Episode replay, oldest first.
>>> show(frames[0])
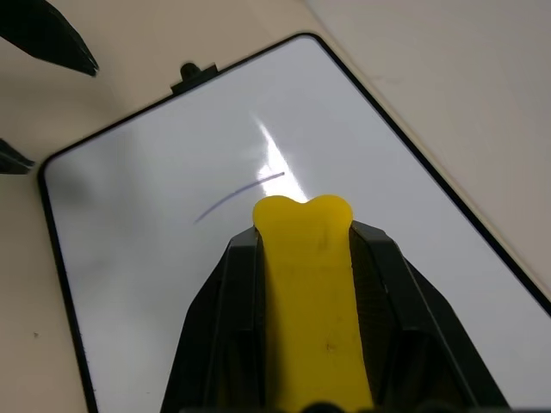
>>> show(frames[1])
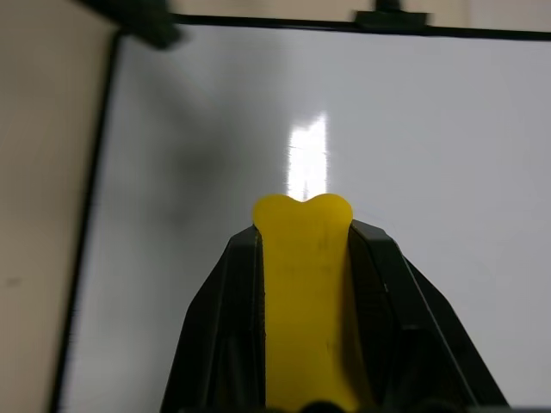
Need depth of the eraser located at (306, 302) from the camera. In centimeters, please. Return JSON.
{"value_cm": 8.6}

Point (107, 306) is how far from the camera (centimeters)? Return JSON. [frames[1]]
{"value_cm": 11.1}

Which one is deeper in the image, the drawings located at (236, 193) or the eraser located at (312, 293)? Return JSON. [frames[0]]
{"value": "drawings"}

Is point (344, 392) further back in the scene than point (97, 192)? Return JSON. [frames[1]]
{"value": false}

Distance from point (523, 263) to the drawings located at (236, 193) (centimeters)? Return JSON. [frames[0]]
{"value_cm": 14.4}

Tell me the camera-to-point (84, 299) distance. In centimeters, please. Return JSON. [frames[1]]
{"value_cm": 11.1}

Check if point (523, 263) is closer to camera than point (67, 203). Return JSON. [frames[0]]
{"value": true}

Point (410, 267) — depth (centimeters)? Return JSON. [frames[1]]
{"value_cm": 7.5}

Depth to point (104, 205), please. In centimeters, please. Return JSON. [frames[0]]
{"value_cm": 18.9}

